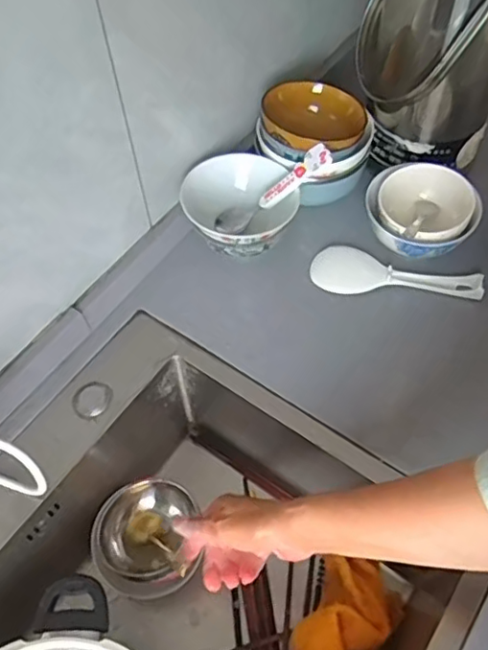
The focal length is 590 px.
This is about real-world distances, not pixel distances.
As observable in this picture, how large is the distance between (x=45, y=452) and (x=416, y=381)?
0.41 m

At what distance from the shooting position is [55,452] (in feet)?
1.96

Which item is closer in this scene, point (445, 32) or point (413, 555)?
point (413, 555)

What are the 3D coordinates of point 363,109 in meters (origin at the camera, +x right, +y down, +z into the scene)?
(0.149, -0.268, 0.730)

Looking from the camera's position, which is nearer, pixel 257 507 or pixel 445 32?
pixel 257 507

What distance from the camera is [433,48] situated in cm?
65.3

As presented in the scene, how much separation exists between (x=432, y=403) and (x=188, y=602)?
366 mm

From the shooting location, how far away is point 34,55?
44.3cm

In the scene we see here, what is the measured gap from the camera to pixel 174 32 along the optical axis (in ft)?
1.90

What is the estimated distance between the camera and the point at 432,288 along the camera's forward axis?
683 millimetres

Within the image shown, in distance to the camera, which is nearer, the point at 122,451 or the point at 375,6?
the point at 375,6

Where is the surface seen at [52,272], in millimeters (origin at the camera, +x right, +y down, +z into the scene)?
(-195, -53, 592)

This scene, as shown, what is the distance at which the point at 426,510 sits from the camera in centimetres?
44.1

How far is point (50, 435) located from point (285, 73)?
1.837 ft

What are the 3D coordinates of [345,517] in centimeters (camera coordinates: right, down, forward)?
(8.0, 15.2, 46.6)

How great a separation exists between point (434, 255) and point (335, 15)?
15.34 inches

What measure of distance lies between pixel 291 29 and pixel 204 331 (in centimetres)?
41.4

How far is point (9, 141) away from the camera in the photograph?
47.0 centimetres

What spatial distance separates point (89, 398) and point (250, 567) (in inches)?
9.50

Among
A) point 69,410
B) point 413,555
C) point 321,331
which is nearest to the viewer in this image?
point 413,555

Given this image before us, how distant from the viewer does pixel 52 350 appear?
629mm

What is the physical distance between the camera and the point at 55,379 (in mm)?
631

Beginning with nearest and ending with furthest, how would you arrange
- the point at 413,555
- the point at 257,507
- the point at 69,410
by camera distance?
1. the point at 413,555
2. the point at 257,507
3. the point at 69,410
